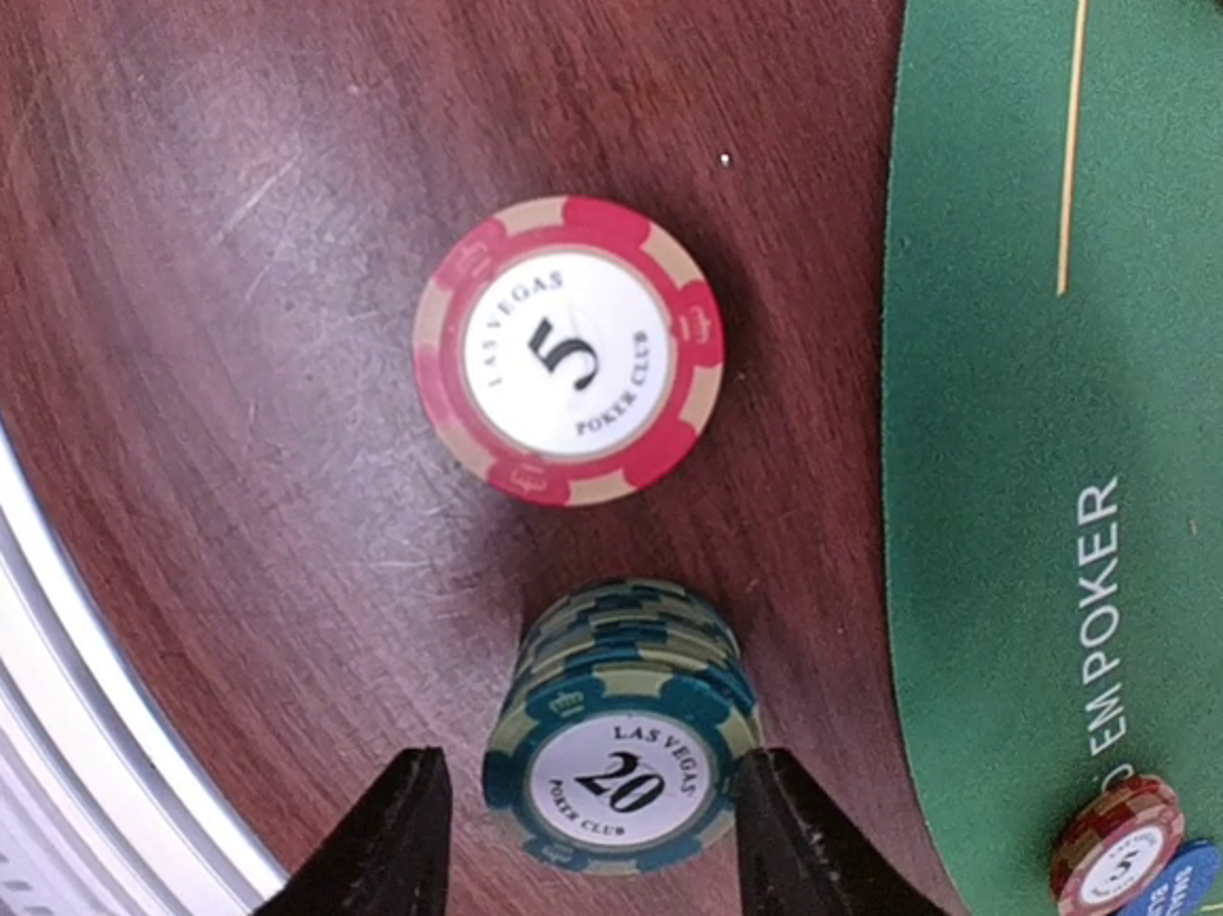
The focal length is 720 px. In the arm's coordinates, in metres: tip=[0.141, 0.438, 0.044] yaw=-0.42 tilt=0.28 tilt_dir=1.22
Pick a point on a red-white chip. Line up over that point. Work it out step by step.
Red-white chip: pixel (568, 324)
Spot straight below the gripper: (593, 790)
Gap right in the picture ≈ -0.001 m
Gap up in the picture ≈ 0.064 m
Picture right, in the arm's axes = (cos(yaw), sin(yaw)) = (cos(-0.42), sin(-0.42)) = (0.913, -0.408)
Picture up, in the arm's axes = (-sin(yaw), cos(yaw)) = (0.408, 0.913)
Move = gap right × picture right + gap up × picture up = -0.001 × (0.913, -0.408) + 0.064 × (0.408, 0.913) = (0.025, 0.059) m
New position = tip + move = (0.141, 0.438) + (0.025, 0.059) = (0.166, 0.497) m
Length of the move = √(0.025² + 0.059²) = 0.064 m
Lined up before moving (within 0.02 m)? 0.064 ≥ 0.02, so no
